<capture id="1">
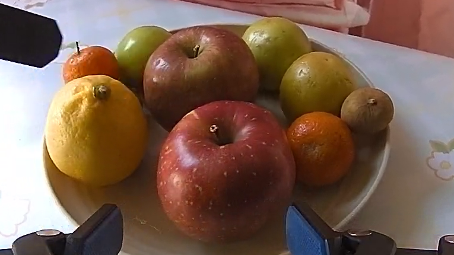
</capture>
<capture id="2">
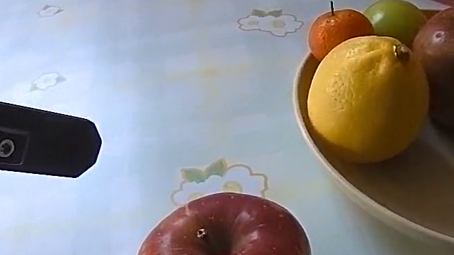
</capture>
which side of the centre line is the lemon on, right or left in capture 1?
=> left
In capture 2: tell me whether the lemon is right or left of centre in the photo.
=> right
